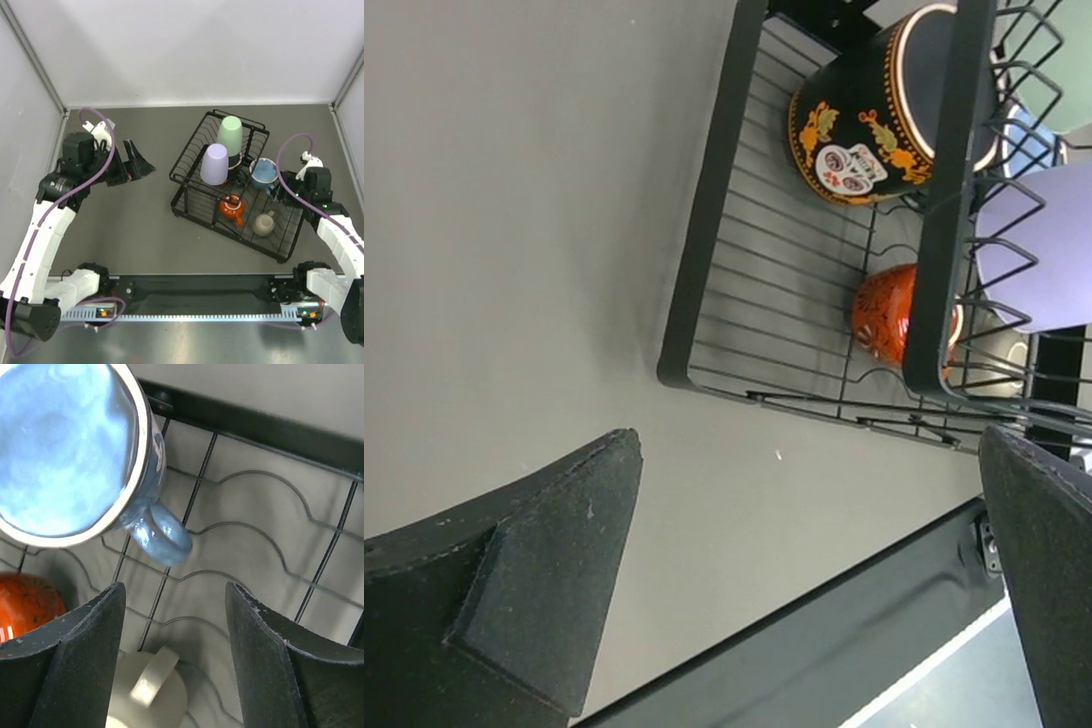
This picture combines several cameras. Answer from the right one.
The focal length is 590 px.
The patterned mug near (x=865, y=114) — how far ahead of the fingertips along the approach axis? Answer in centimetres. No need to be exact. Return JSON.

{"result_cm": 27}

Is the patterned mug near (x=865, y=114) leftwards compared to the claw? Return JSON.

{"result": false}

